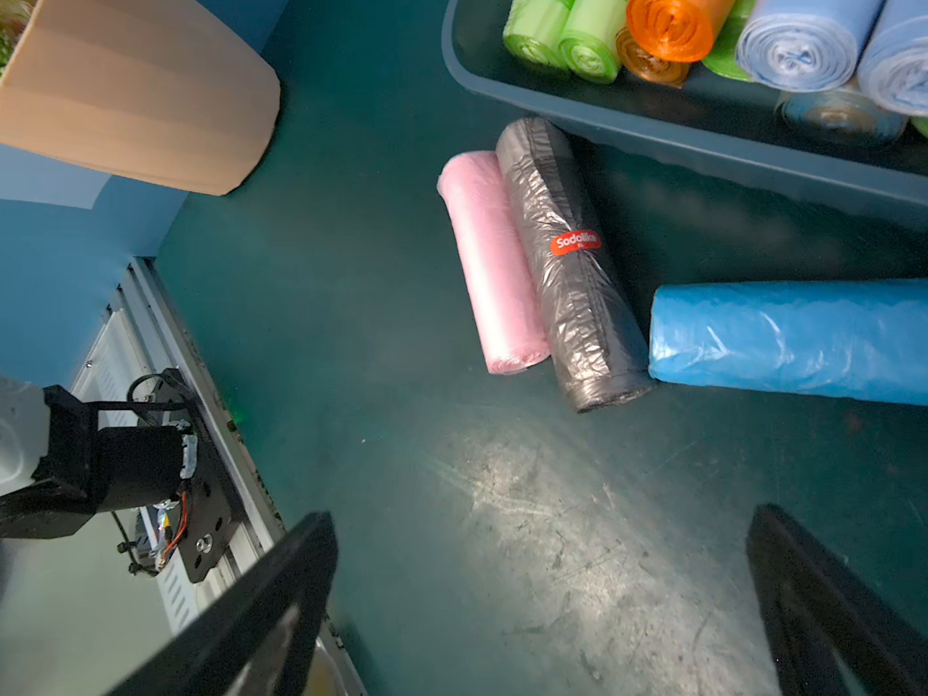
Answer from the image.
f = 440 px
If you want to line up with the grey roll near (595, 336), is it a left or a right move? right
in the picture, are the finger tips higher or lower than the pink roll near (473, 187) lower
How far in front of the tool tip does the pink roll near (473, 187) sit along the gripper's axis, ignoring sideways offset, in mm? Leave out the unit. 206
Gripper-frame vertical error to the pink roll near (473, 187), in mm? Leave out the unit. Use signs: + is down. -25
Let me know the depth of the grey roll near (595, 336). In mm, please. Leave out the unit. 205
